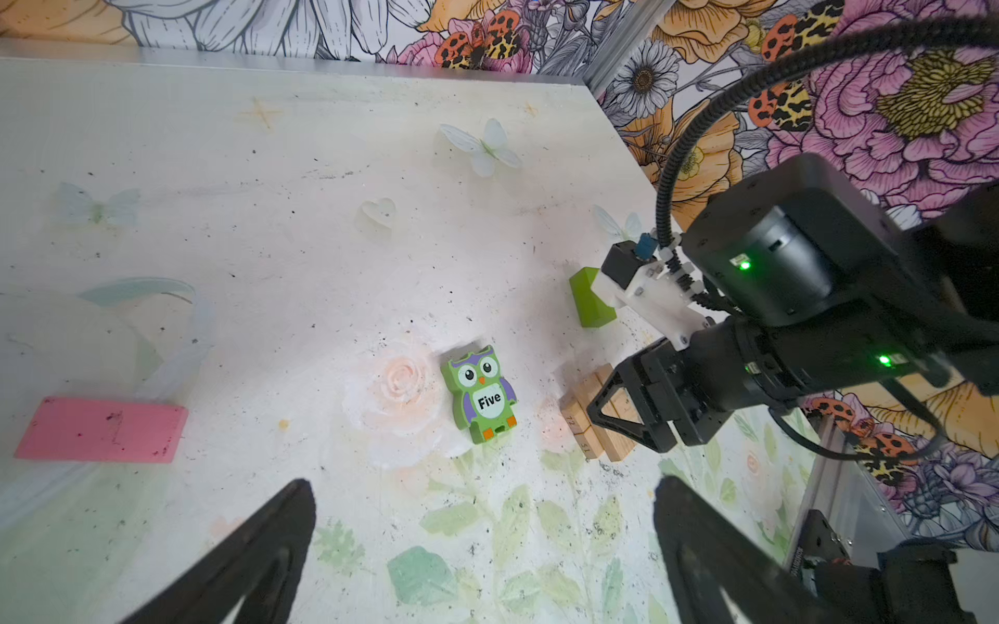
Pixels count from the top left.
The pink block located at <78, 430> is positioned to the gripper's left.
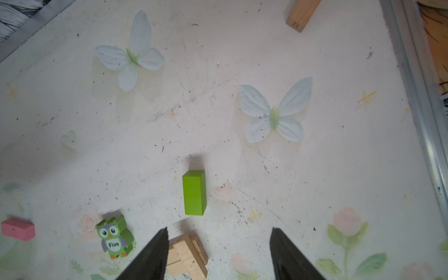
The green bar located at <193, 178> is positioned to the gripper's left.
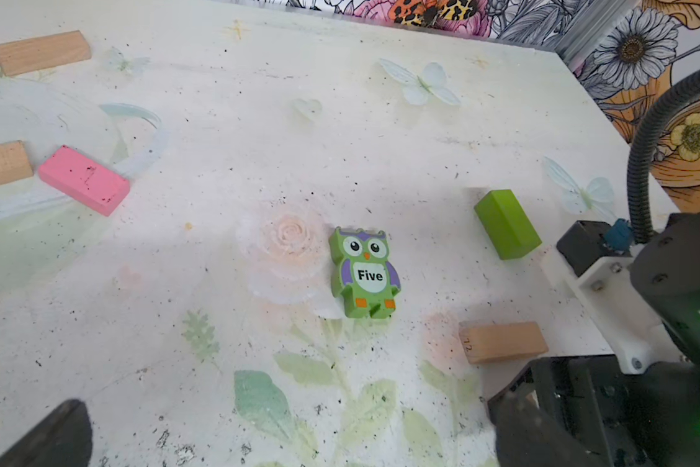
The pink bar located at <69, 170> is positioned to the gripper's left.
